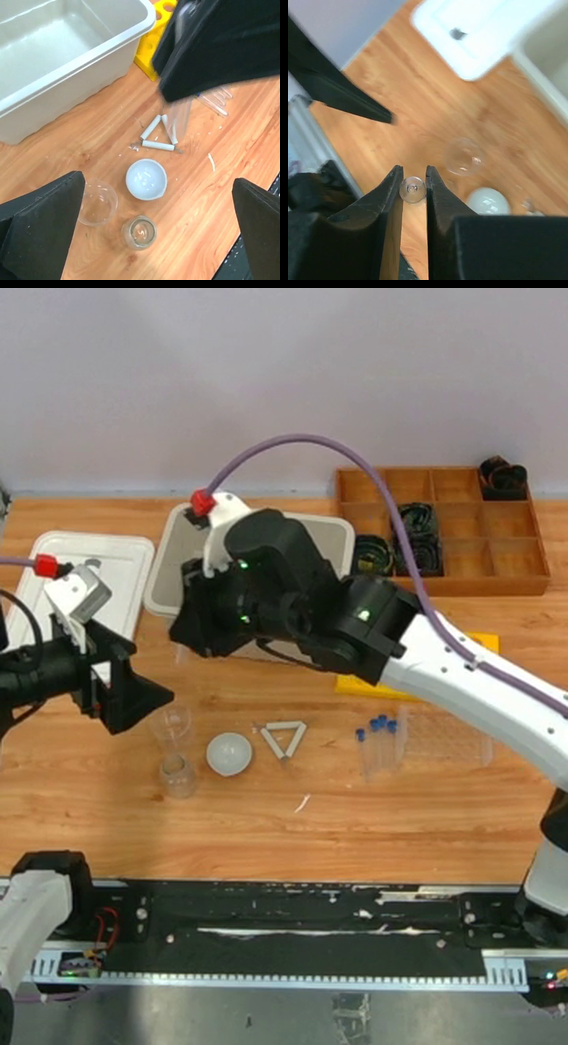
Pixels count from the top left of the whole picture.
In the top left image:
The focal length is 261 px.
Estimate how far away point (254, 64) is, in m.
0.114
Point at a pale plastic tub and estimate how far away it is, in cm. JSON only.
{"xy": [60, 84], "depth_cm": 32.4}
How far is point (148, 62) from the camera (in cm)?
48.5
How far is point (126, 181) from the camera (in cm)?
39.7
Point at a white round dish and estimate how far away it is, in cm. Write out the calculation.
Location: (146, 179)
Endpoints: (125, 179), (167, 179)
Size in pixels = 167 - 125 = 42 px
Physical size ≈ 6.6 cm
Depth = focal length * physical size / size in pixels = 261 * 6.6 / 42 = 41.0 cm
